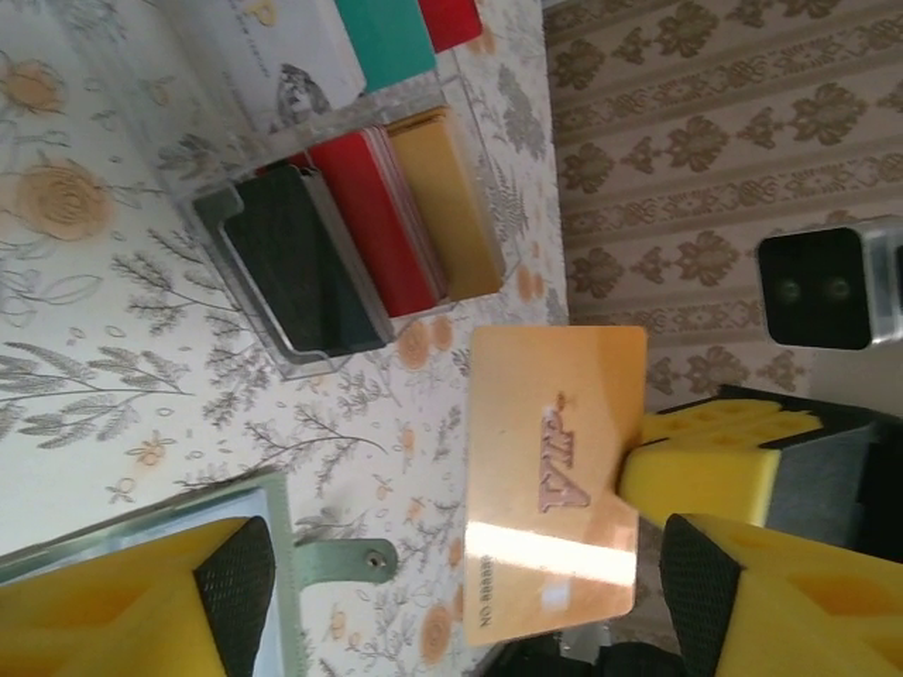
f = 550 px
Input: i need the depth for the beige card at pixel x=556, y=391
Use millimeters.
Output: Estimated at 146 millimeters.
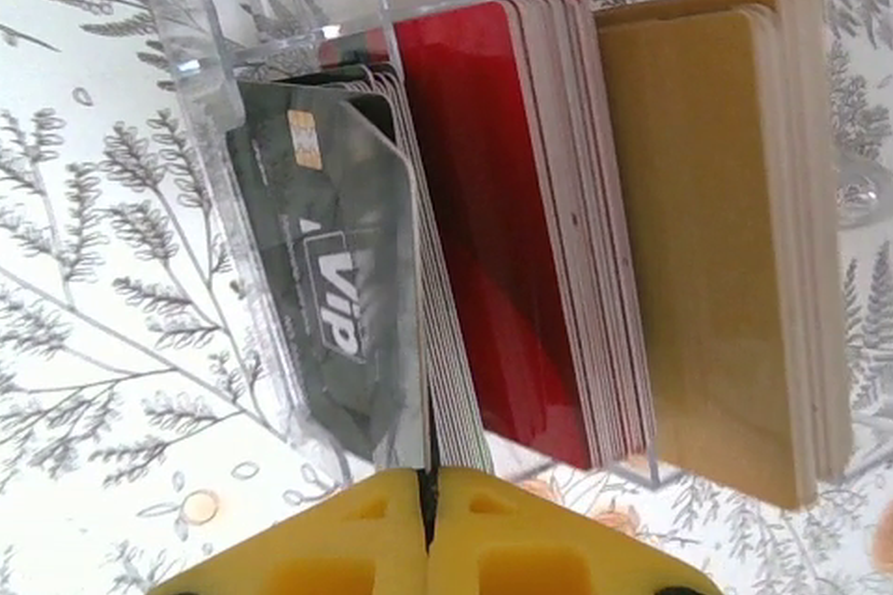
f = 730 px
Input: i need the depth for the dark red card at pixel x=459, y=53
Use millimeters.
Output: Estimated at 120 millimeters.
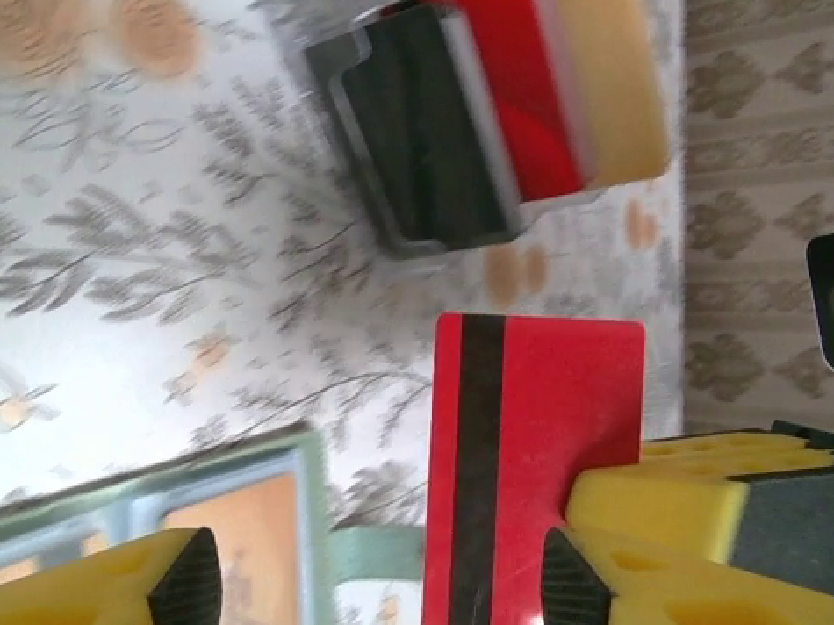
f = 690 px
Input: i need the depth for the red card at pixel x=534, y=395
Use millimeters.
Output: Estimated at 172 millimeters.
